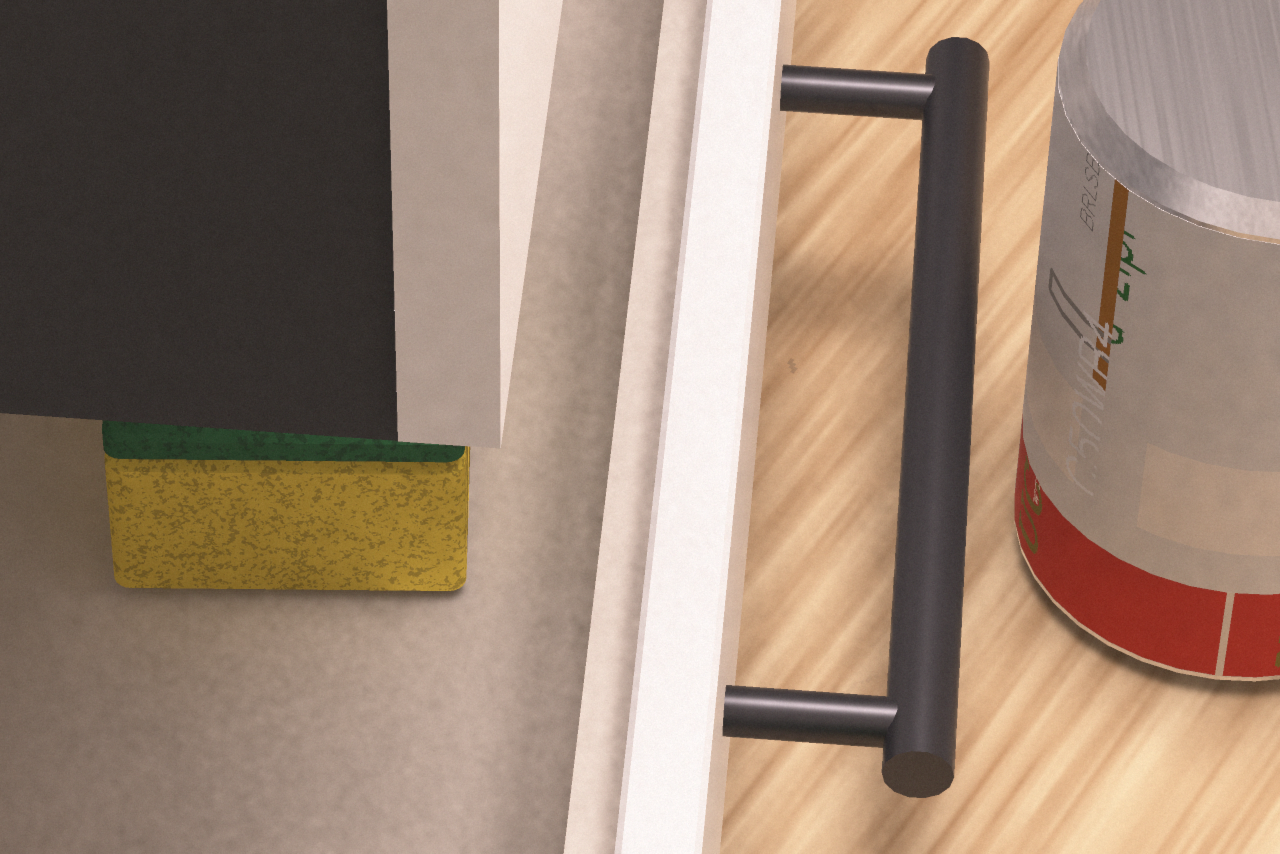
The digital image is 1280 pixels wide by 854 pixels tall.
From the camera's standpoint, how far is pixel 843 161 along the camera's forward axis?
95.0 cm

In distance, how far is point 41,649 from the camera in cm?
84.1

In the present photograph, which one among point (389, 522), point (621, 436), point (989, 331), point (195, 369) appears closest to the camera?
point (195, 369)

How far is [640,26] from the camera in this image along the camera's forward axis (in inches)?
37.47

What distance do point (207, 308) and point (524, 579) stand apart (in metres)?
0.275

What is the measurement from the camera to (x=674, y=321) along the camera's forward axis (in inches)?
30.63

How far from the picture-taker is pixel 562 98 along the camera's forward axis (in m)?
0.938

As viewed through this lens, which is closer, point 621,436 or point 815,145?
point 621,436

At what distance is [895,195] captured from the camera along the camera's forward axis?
3.095 feet

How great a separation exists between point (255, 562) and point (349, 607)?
0.018m

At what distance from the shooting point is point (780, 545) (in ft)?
2.892

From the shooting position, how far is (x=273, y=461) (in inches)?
32.63

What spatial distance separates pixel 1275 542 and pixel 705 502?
0.124 meters

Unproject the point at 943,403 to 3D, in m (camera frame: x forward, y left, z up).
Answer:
(0.818, -0.049, 0.004)

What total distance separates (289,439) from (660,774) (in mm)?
133

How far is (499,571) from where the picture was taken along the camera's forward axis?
0.855 m

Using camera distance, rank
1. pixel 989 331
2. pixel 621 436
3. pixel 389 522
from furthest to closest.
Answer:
pixel 989 331
pixel 389 522
pixel 621 436

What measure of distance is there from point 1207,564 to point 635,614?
12.4cm

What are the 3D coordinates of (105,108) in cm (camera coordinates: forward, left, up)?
(56.3, 5.9, 3.5)

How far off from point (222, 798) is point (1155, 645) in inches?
6.26

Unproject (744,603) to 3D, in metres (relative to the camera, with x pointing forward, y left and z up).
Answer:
(0.872, -0.018, -0.030)

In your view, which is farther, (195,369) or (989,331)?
(989,331)

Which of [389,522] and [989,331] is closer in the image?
[389,522]
